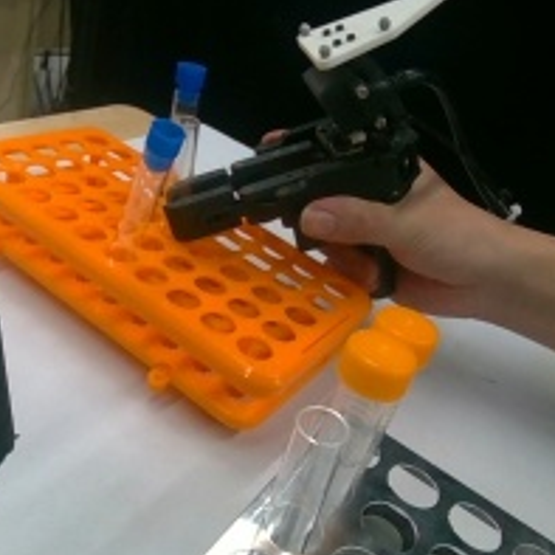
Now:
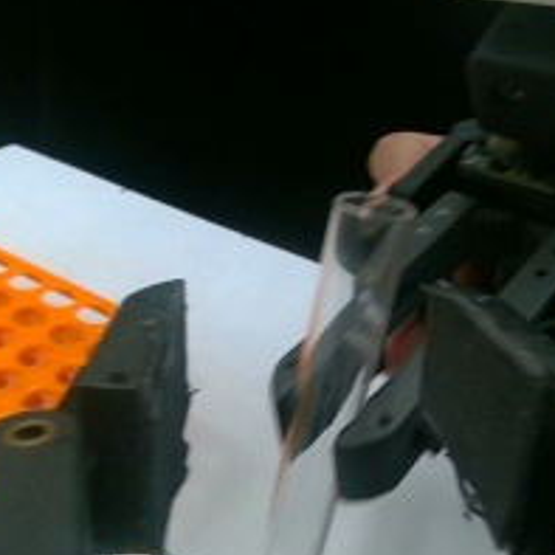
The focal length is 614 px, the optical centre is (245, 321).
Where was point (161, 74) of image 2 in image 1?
hidden
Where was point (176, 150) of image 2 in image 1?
hidden
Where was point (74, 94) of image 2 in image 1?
[224, 90]
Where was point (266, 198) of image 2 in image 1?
hidden
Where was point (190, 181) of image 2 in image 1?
hidden
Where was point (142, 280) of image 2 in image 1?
hidden
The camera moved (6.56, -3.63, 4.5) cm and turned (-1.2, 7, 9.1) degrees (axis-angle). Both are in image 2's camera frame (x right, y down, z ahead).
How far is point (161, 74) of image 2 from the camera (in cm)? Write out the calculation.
Match in image 1: hidden, so can't triangulate
Estimated depth: about 115.1 cm
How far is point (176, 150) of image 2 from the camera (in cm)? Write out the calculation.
Match in image 1: hidden, so can't triangulate
Estimated depth: about 120.2 cm
